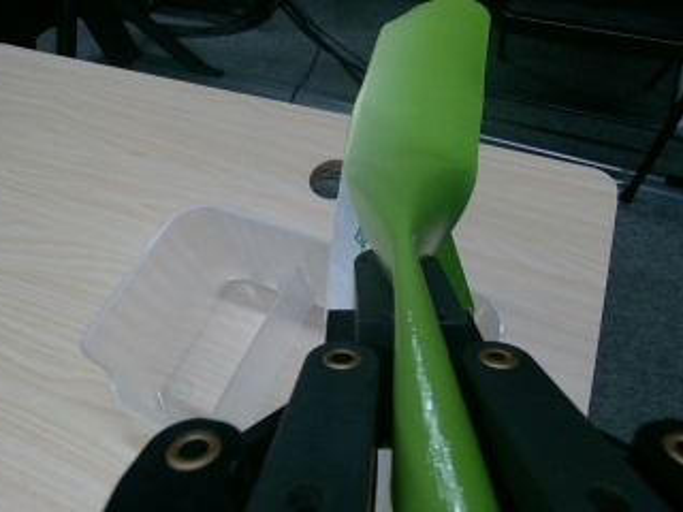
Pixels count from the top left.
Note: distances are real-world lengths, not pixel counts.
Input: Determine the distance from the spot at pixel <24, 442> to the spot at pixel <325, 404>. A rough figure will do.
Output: About 39 centimetres, straight-line.
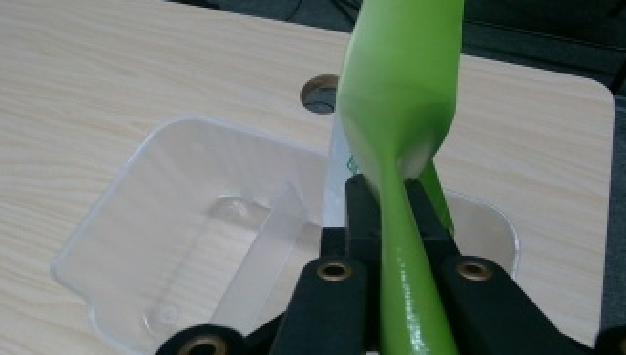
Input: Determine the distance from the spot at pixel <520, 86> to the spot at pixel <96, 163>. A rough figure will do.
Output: About 39 centimetres, straight-line.
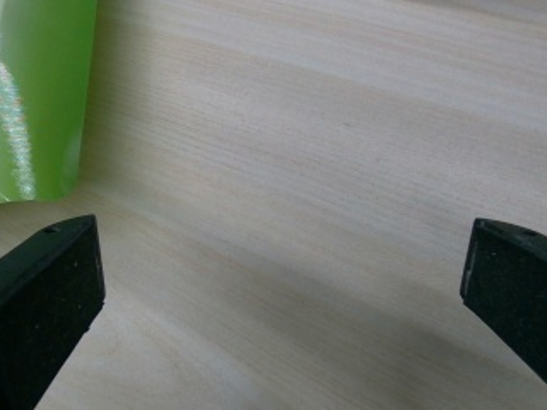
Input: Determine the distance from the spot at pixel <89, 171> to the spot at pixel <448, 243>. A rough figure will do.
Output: About 14 centimetres, straight-line.
